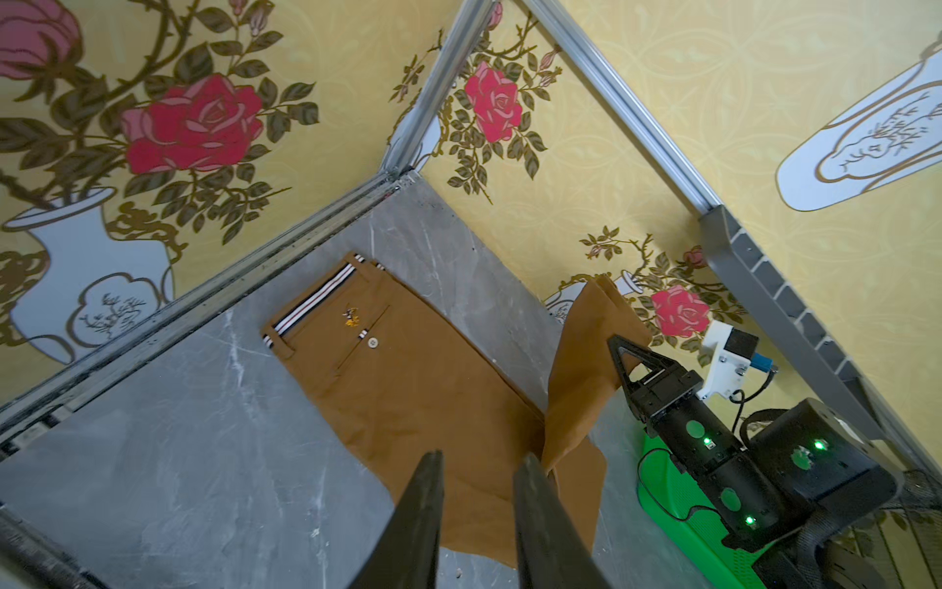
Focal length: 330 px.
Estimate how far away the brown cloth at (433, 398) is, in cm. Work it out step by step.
Real size ≈ 25.3 cm
Opposite edges: (368, 467), (479, 352)
Size in the image = √((479 - 368)² + (467 - 352)²) = 160 px
Distance = focal length × real size / size in the image = 330 × 25.3 / 160 = 52.2 cm
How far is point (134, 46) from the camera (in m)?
0.223
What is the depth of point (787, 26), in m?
0.415
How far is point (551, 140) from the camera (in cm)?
61.9
